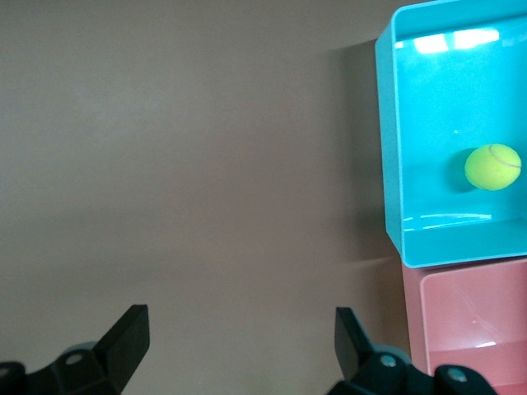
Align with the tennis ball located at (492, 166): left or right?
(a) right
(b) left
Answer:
a
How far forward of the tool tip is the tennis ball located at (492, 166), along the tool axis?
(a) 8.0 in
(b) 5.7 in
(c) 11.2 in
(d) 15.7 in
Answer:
c
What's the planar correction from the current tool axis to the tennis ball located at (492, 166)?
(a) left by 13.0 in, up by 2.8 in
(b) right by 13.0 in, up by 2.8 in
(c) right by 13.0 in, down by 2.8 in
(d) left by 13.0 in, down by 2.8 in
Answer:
b
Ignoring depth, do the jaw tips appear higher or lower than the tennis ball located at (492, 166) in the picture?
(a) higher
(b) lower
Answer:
b
